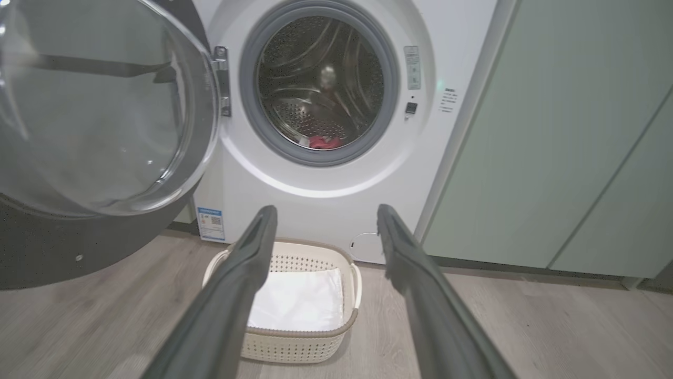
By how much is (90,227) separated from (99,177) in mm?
73

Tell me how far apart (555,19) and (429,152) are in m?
0.335

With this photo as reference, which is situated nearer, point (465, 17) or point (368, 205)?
point (465, 17)

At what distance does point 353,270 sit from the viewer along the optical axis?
1.902 ft

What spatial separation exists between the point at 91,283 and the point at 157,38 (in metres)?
0.681

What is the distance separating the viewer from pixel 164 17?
12.82 inches

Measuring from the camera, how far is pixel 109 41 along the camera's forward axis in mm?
287

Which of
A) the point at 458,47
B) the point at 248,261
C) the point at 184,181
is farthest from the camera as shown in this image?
the point at 458,47

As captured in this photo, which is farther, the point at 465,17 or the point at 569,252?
the point at 569,252

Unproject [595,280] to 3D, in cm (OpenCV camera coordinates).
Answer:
(92.2, 35.4, 86.6)

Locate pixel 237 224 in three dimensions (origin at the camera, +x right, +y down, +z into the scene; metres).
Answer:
(-0.280, 0.123, 0.734)

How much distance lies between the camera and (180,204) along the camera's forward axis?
1.612ft

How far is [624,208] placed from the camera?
662mm

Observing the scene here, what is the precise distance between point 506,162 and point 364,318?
20.19 inches

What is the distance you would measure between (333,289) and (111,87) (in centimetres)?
56.4

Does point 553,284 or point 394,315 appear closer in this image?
point 394,315

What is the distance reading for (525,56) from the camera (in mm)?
491

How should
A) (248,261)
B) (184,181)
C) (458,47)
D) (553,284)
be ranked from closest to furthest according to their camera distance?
(248,261) < (184,181) < (458,47) < (553,284)

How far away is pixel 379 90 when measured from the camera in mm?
583

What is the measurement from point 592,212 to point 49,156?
3.579 feet

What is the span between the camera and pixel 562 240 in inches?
28.40

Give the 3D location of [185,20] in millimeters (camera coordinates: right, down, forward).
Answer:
(-233, -249, 390)

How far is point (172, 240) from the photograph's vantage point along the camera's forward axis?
811 millimetres
